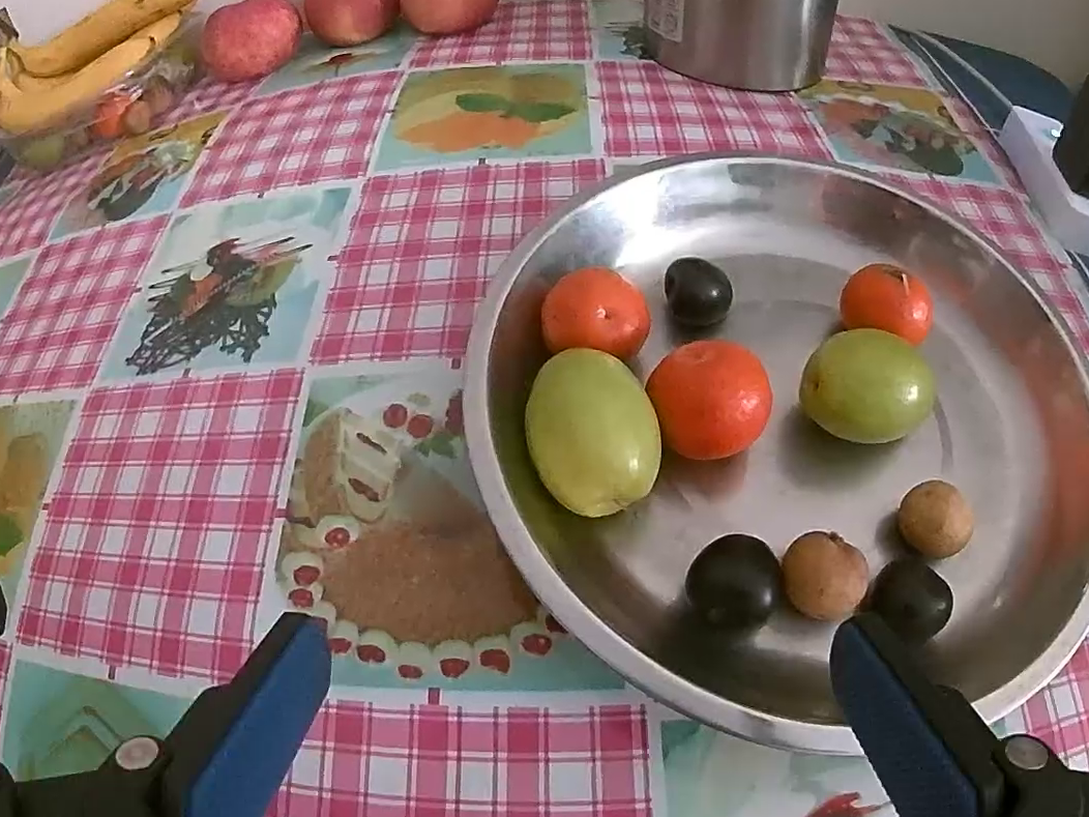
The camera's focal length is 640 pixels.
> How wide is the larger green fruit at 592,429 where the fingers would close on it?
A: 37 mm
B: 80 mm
A
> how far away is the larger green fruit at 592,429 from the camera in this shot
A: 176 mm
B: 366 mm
A
